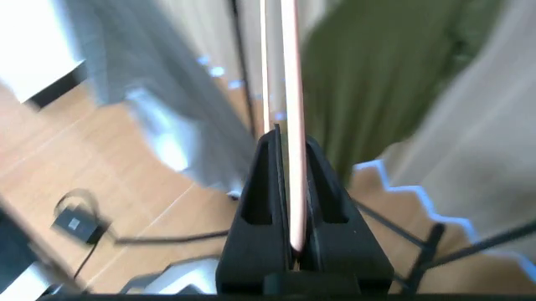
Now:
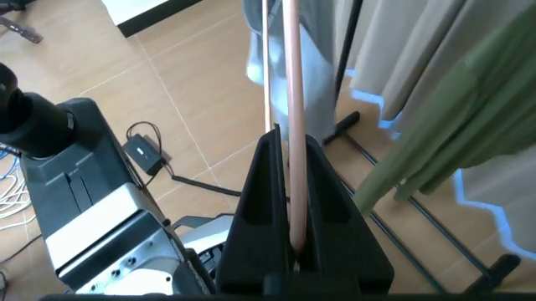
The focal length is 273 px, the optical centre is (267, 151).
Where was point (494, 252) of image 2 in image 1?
[424, 226]
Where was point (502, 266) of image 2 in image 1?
[433, 236]
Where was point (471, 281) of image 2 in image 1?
[414, 257]
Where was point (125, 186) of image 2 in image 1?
[29, 271]
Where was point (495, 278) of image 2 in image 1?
[431, 248]
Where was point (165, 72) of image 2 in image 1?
[90, 135]
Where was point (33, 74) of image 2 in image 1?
out of view
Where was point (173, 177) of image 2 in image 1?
[118, 240]
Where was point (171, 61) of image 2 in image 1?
[94, 123]
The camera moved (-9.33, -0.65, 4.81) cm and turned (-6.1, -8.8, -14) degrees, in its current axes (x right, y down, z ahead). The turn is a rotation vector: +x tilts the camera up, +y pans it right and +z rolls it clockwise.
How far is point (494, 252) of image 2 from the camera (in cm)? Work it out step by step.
Same point in image 1: (424, 226)
Lens distortion: small
With the camera's turn undone = (424, 226) rotated by (6.1, 8.8, 14) degrees = (457, 245)
Disparity in x = 457 - 494 = -37 px
Pixels from centre = 457 - 267 = 190 px
Depth = (focal length · move right - pixels from centre · move ahead) / disparity = (273 · (-9.33) - 190 · 4.81) / (-37) = (-2547.09 - 913.9) / (-37) = -3460.99 / (-37) = 93.5 cm
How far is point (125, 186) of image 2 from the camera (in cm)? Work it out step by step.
Same point in image 1: (29, 271)
Lens distortion: small
With the camera's turn undone = (29, 271) rotated by (6.1, 8.8, 14) degrees = (84, 180)
Disparity in x = 84 - 125 = -41 px
Pixels from centre = 84 - 267 = -183 px
Depth = (focal length · move right - pixels from centre · move ahead) / disparity = (273 · (-9.33) - (-183) · 4.81) / (-41) = (-2547.09 - (-880.23)) / (-41) = -1666.86 / (-41) = 40.7 cm
